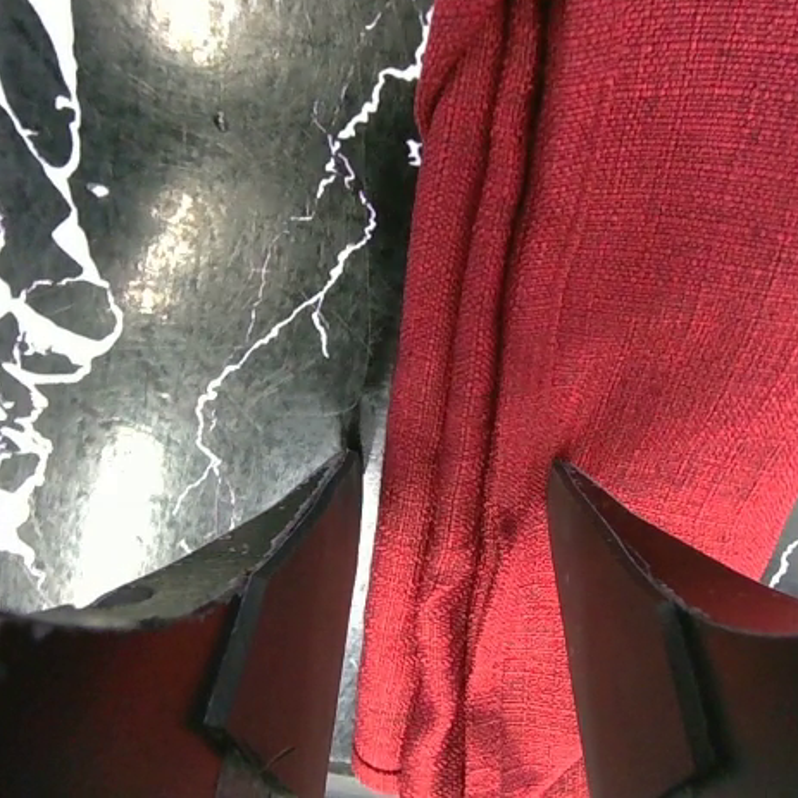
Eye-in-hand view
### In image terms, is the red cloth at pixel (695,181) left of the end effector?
Nope

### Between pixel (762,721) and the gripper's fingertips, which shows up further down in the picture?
Pixel (762,721)

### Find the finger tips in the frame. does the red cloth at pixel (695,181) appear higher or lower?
Higher

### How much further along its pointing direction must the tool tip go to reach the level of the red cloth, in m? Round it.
0.02

